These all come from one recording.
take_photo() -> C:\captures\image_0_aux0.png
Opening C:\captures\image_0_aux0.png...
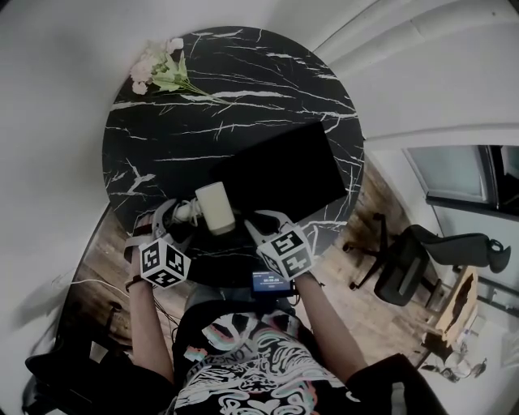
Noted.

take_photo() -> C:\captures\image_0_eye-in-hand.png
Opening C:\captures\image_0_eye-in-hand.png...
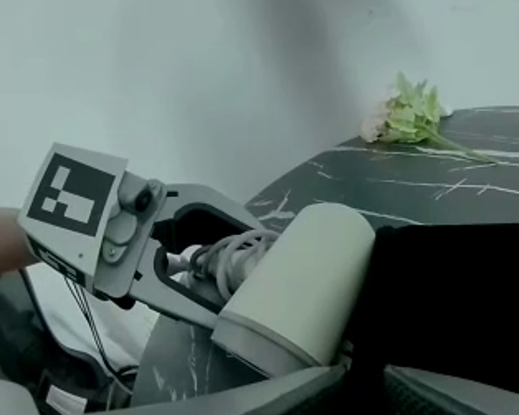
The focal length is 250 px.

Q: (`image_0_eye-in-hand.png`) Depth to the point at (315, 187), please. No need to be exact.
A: 38 centimeters
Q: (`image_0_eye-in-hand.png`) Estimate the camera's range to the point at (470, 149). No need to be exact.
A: 26 centimeters
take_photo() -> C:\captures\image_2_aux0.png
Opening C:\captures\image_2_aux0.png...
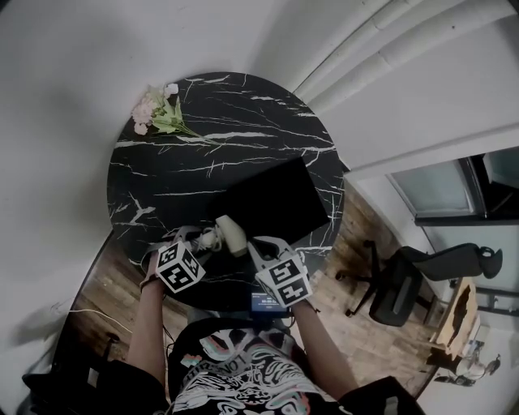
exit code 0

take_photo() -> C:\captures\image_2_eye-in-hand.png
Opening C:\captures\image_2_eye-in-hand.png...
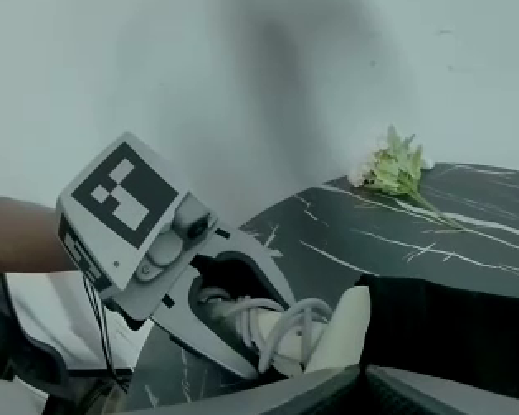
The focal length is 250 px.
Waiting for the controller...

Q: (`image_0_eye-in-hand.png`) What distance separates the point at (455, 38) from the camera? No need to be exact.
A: 36 centimeters
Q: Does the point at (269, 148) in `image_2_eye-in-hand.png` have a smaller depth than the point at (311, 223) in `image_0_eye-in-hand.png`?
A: no
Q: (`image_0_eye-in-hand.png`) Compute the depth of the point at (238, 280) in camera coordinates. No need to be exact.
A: 20 centimeters
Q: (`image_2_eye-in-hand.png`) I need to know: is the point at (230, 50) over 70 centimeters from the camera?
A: no
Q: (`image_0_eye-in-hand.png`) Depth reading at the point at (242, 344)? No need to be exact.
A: 12 centimeters
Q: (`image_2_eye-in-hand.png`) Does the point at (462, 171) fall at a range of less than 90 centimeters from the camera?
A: yes
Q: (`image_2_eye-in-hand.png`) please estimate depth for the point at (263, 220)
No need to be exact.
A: 49 centimeters
